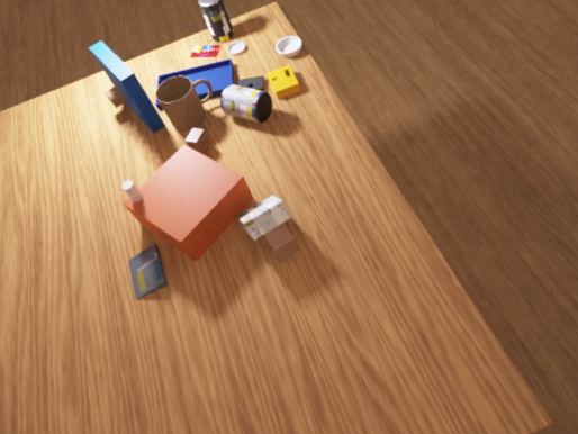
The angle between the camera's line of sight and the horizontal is 53 deg.
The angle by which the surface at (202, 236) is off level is 90 deg.
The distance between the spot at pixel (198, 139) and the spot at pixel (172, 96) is 18.8 cm.
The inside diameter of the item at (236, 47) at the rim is 4.8 cm.
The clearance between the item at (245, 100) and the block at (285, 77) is 3.3 cm.
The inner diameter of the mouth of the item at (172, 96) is 9.2 cm.
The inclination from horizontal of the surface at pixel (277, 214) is 52 deg.
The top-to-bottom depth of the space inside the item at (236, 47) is 0.7 cm.
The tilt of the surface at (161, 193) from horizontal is 0 deg.
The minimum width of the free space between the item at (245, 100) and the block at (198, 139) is 8.1 cm.
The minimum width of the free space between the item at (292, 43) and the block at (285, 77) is 5.0 cm.
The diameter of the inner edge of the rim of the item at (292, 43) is 6.5 cm.
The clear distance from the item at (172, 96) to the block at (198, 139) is 5.3 cm.
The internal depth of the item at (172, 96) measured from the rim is 9.2 cm.
